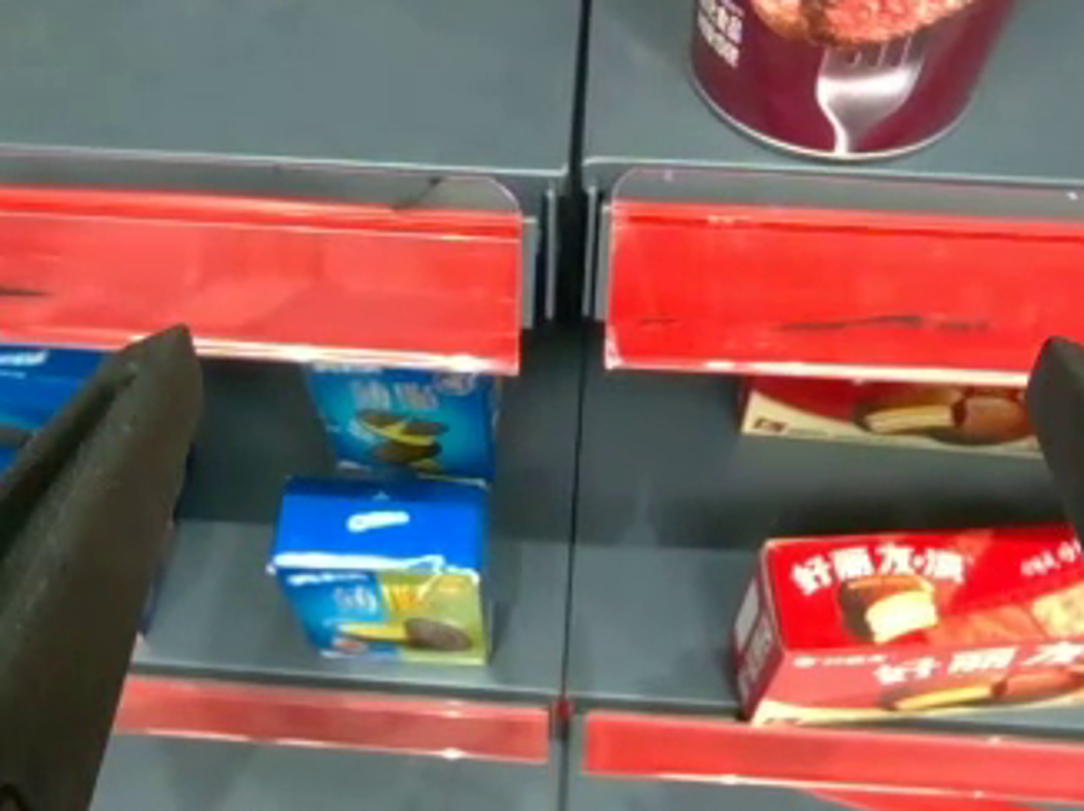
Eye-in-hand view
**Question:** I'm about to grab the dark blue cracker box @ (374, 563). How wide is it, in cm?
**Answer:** ~9.3 cm.

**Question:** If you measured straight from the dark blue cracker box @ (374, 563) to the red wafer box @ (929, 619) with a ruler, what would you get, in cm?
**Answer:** ~24.4 cm.

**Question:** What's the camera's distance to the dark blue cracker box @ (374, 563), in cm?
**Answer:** ~47.1 cm.

